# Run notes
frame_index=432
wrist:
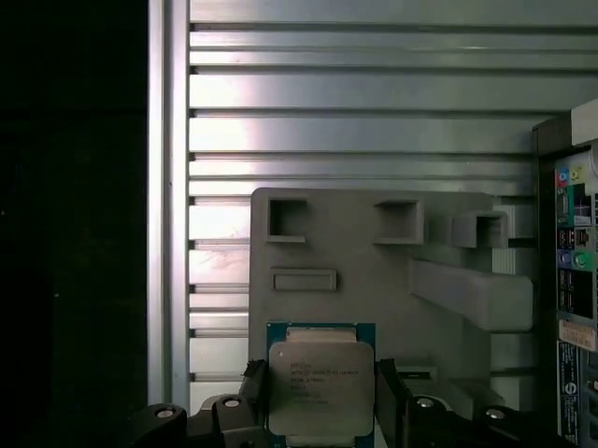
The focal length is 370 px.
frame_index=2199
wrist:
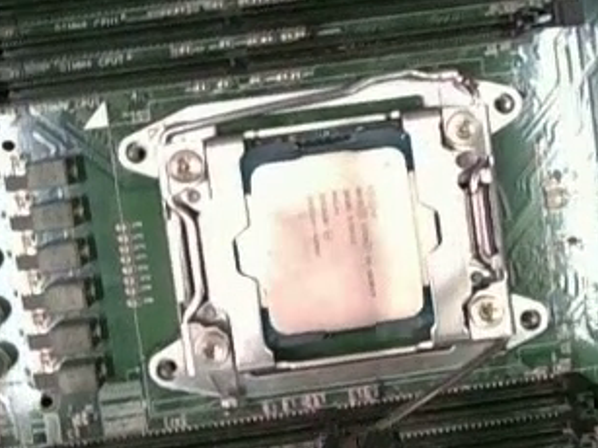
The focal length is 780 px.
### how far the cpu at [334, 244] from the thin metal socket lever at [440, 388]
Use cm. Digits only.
4.8

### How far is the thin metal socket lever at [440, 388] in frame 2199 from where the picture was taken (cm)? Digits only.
20.4

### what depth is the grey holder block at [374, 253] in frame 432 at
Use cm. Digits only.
32.9

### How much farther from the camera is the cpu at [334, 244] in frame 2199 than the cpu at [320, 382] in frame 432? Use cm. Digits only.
4.6

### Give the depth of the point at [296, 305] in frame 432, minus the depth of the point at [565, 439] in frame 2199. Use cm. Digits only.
12.4

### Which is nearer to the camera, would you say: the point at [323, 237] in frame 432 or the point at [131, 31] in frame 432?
point at [323, 237] in frame 432

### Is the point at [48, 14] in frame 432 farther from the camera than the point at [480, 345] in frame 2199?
yes

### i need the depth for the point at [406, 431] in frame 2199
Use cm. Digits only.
20.2

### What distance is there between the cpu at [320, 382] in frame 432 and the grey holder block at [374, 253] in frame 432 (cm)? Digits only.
19.6

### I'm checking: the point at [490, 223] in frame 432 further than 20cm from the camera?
yes

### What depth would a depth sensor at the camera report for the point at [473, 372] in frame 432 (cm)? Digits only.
33.1

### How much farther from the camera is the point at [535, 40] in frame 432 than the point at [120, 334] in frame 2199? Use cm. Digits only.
13.8

